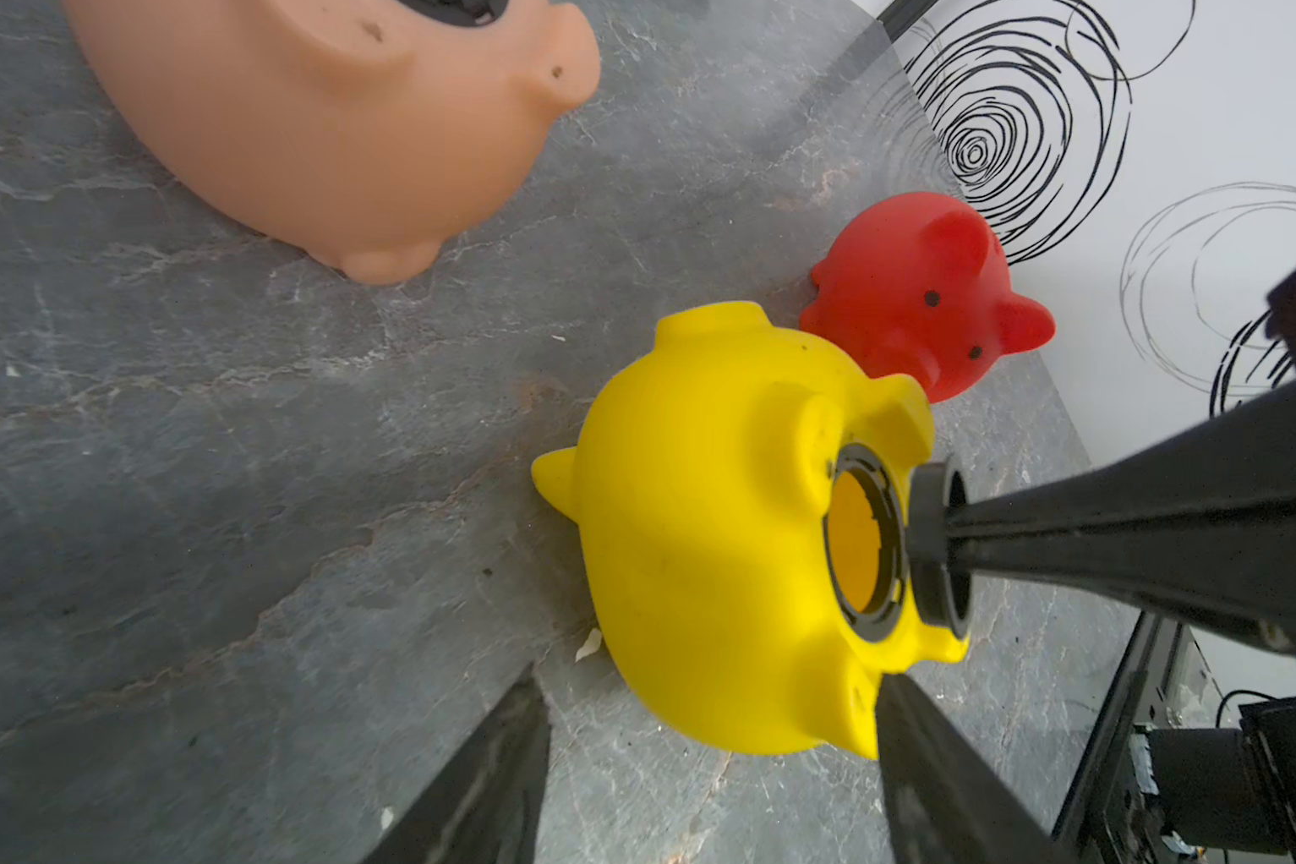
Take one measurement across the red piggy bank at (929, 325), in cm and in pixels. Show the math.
Real size ≈ 10.5 cm
Endpoints: (854, 219), (971, 385)
Size in the image = √((971 - 854)² + (385 - 219)²) = 203 px
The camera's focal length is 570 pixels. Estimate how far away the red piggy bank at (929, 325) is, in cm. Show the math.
Depth = focal length · real size / size in the image = 570 · 10.5 / 203 = 29.5 cm
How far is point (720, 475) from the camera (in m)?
0.129
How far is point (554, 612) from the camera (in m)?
0.181
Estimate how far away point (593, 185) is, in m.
0.269
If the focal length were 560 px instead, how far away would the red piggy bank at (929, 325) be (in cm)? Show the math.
Depth = focal length · real size / size in the image = 560 · 10.5 / 203 = 29.0 cm
